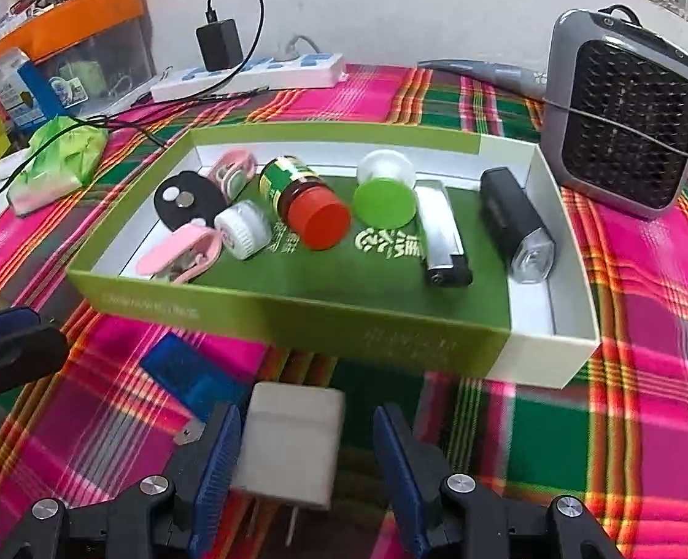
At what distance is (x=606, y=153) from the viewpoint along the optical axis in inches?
7.57

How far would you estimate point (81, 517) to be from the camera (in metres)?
0.056

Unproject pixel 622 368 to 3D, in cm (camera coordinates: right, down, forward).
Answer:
(13.3, 3.7, 13.9)

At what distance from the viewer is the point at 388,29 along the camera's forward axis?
19.71 inches

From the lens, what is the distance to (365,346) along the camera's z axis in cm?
14.2

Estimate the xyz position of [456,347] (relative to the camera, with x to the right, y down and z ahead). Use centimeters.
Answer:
(4.1, 2.4, 13.0)

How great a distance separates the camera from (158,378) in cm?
13.4

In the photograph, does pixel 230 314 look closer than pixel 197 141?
Yes

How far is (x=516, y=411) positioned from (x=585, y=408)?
3.4 centimetres

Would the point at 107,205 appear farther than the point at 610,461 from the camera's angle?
Yes

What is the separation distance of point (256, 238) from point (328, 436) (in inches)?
4.20

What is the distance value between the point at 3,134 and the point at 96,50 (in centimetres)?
20.4

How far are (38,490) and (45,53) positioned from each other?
0.630 meters

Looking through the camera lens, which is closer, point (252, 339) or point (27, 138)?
point (252, 339)

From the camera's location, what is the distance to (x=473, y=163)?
22.5 cm

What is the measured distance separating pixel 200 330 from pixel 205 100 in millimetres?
358

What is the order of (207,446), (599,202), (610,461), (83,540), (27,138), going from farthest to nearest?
(27,138) → (599,202) → (610,461) → (207,446) → (83,540)

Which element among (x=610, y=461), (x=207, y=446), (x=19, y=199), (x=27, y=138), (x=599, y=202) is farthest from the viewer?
(x=27, y=138)

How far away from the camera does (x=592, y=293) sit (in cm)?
16.8

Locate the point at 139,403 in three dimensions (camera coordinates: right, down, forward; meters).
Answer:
(-0.089, 0.053, 0.141)

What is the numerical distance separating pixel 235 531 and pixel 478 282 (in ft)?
0.494

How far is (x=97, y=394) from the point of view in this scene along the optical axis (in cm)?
14.4

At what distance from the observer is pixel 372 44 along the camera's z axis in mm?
524
